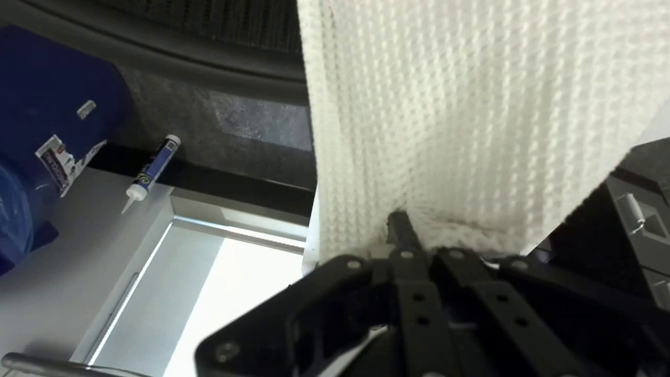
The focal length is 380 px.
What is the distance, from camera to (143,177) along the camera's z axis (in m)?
1.379

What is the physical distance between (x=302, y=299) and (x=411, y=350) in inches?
1.41

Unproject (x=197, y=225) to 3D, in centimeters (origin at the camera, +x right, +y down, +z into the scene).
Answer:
(-58.1, 15.2, 160.7)

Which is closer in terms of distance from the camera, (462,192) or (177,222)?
(462,192)

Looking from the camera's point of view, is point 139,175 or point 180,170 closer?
point 139,175

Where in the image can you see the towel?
(444,115)

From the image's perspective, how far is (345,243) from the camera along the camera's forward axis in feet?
0.540

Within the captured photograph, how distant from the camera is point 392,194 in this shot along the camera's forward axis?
15.8cm

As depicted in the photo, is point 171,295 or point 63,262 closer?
point 63,262

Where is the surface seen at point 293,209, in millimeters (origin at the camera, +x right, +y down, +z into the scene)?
(-177, 82, 1572)

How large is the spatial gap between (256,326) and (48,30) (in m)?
0.196

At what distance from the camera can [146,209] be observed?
1424 millimetres

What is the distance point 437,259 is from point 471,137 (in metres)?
0.046

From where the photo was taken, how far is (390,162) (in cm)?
15.5

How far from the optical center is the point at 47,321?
1115 mm

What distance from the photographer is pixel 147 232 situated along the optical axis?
1.364 metres

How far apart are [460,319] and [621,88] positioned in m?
0.088

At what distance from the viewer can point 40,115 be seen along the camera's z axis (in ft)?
3.300
